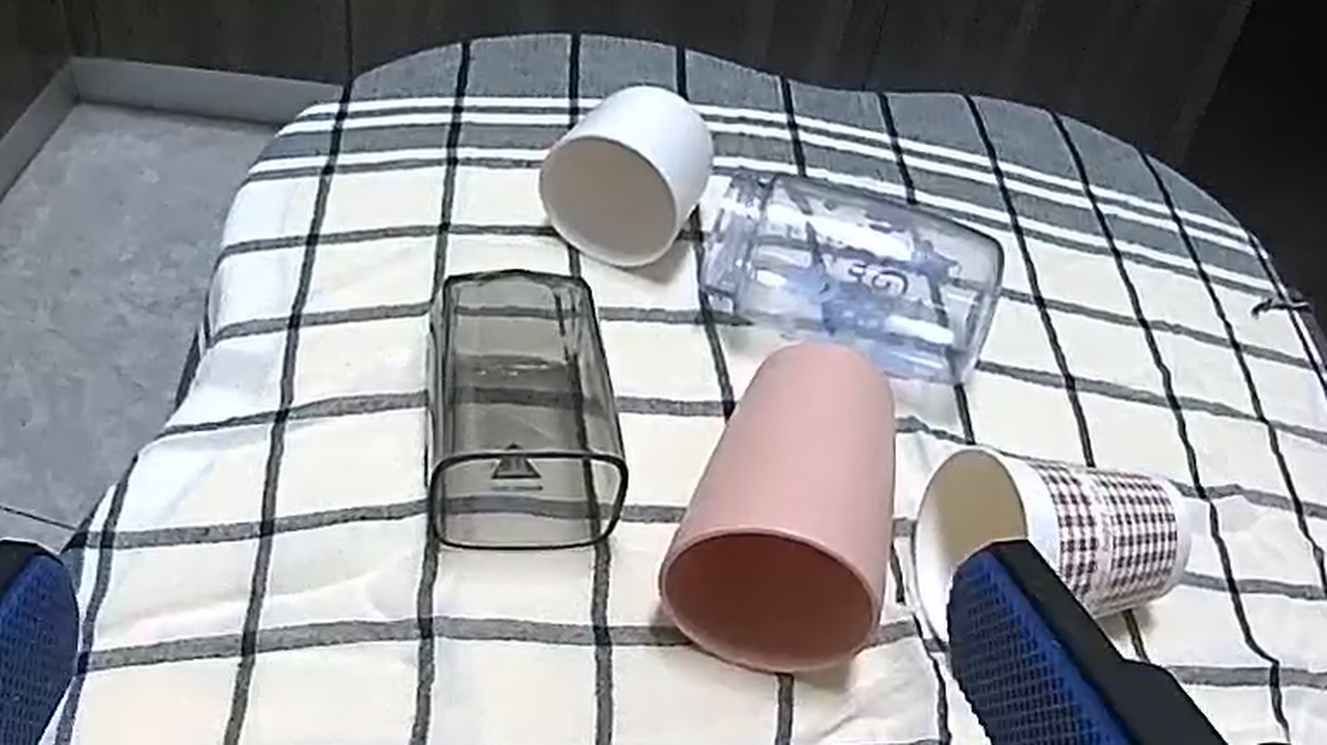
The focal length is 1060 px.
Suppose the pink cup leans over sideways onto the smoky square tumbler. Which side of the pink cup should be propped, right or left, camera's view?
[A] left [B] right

A

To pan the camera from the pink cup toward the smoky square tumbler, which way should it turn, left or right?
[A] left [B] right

A

